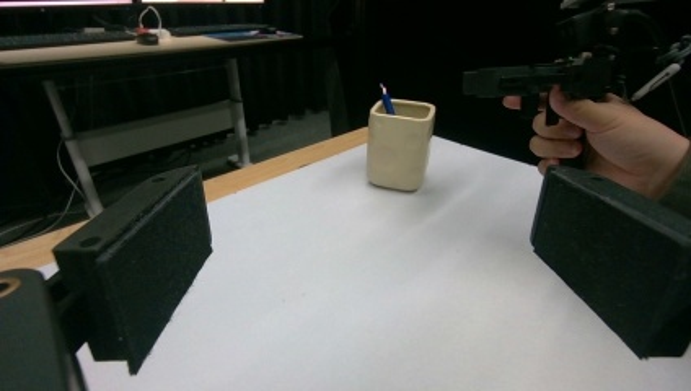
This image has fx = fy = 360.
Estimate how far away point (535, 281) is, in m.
0.345
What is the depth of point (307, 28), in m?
2.446
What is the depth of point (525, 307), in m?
0.316
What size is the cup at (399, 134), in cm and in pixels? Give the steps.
Physical size ≈ 12.7 cm
Opposite edges: (392, 187), (404, 100)
Size in the image = √((404 - 392)² + (187 - 100)²) = 88 px
